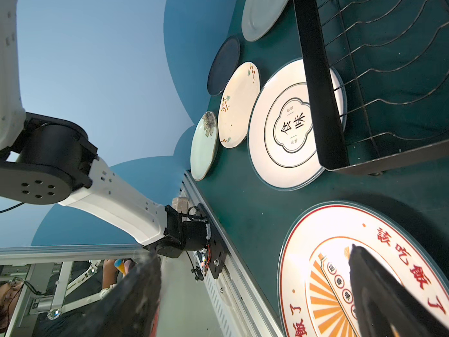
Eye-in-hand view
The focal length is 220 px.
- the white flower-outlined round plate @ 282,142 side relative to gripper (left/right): Right
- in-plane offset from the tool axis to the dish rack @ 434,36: Right 19 centimetres, up 7 centimetres
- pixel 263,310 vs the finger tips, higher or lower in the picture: Lower
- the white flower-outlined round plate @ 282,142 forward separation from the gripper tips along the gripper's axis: 27 centimetres
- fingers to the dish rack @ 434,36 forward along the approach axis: 17 centimetres
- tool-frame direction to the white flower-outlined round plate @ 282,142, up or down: Down
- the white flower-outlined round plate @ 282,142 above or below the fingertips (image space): Above
